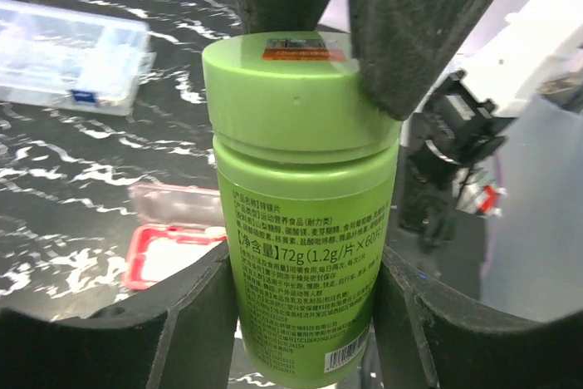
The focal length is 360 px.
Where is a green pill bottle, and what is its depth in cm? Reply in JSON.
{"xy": [306, 141], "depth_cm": 7.3}
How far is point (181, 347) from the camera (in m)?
0.076
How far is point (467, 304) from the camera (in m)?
0.082
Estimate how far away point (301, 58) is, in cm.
7.8
